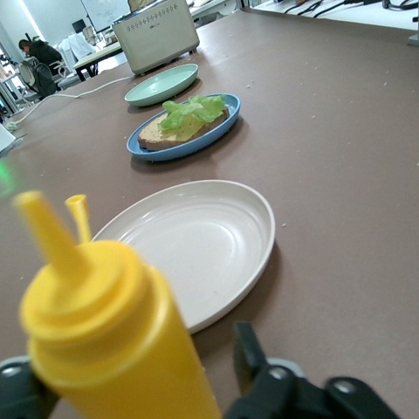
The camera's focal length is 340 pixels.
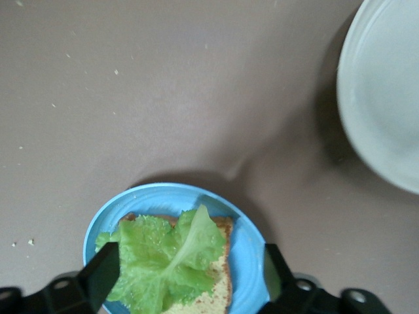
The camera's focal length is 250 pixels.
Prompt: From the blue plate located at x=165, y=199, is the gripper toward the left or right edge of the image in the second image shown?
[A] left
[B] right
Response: [B]

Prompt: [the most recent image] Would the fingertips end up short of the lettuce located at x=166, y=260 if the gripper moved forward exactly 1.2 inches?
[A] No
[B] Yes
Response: [B]

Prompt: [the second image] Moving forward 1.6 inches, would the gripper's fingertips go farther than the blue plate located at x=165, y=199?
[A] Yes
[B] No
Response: [B]

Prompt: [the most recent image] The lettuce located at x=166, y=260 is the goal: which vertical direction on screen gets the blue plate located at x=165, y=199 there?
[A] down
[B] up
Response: [A]

